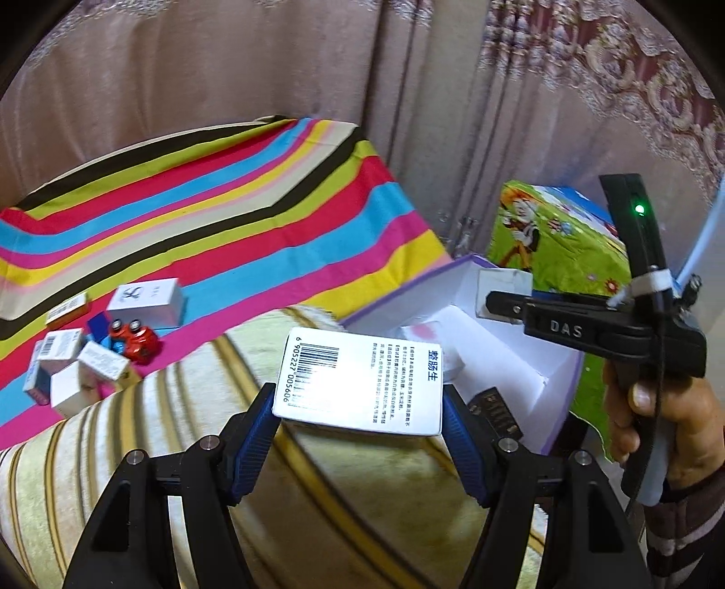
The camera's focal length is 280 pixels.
- If I add a logo on one half, which half keeps it off the part of the white cube box at (154, 303), right or left?
= right
- Which side of the image centre has room free of the larger white box at (534, 373), left or right?
= left
